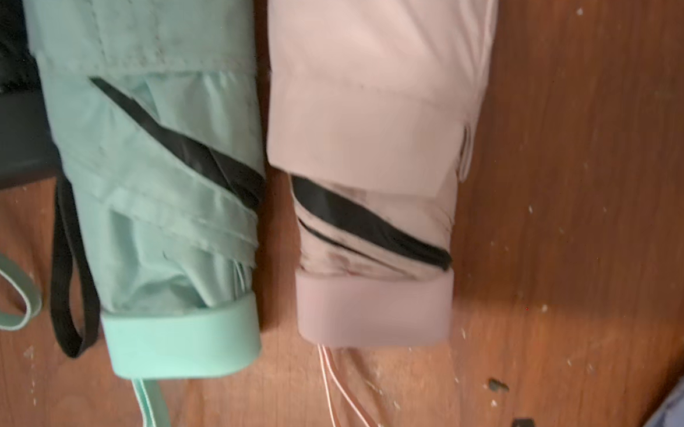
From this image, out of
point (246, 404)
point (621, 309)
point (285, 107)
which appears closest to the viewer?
point (285, 107)

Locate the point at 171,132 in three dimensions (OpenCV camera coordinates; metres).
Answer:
(-0.049, -0.021, 0.123)

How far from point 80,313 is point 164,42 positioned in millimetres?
116

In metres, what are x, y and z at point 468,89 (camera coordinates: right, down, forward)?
(0.037, -0.033, 0.113)

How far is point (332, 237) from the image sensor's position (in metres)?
0.119

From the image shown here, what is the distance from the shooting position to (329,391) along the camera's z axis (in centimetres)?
15.1

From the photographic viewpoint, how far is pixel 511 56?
136 mm

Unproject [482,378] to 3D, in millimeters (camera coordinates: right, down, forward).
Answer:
(56, 62, 147)

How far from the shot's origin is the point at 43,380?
0.181m

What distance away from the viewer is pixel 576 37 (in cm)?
13.2

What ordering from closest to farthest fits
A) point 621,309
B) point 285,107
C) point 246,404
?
1. point 285,107
2. point 621,309
3. point 246,404

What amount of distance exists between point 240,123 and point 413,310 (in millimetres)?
78

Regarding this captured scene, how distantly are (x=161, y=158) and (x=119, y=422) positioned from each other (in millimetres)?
122

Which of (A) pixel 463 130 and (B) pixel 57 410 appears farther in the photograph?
(B) pixel 57 410

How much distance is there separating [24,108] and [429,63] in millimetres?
130

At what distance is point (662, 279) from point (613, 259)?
0.020m

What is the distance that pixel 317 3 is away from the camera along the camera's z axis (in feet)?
0.348

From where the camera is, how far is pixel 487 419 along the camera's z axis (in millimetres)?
148

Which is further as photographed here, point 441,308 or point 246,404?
point 246,404

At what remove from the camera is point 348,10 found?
4.15 inches

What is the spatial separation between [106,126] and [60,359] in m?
0.112

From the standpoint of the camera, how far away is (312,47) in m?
0.108

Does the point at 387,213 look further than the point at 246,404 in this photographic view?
No
